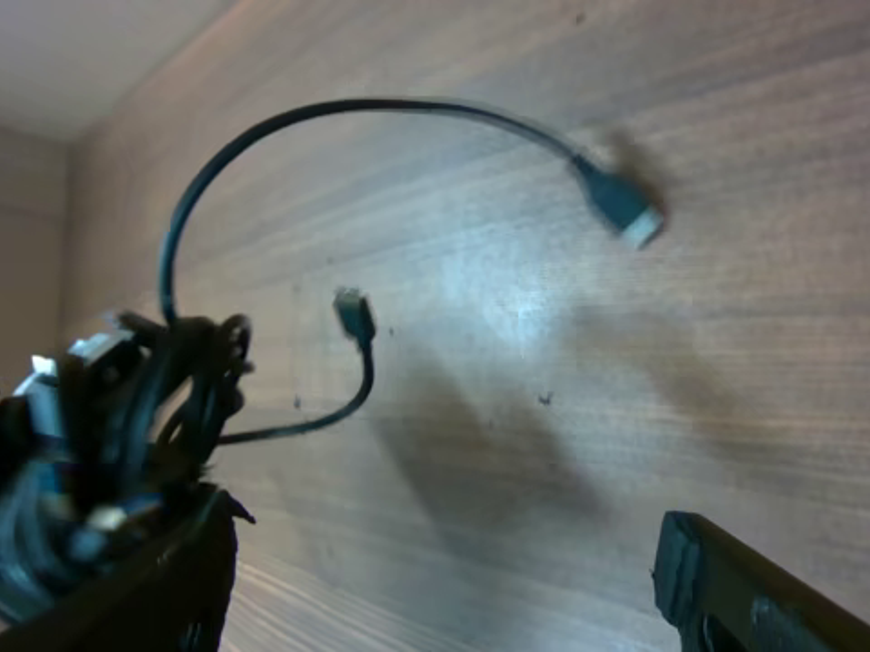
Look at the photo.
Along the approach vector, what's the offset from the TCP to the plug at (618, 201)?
20.8cm

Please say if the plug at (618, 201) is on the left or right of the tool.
right

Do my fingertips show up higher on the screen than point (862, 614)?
yes

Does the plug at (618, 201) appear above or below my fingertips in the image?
above

